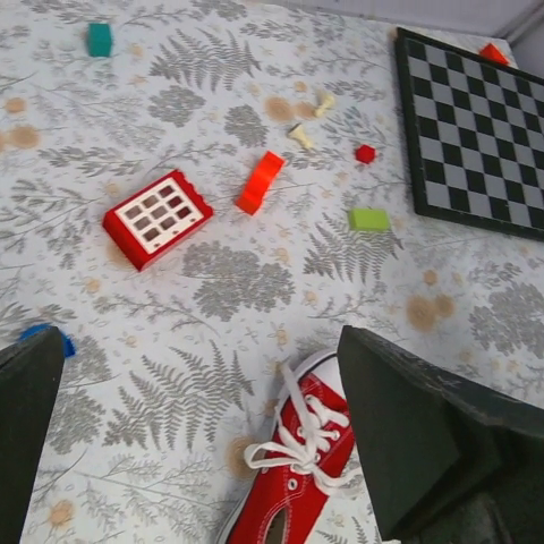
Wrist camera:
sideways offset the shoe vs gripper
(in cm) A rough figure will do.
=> 8 to the right
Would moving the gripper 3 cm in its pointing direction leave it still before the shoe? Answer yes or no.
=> yes
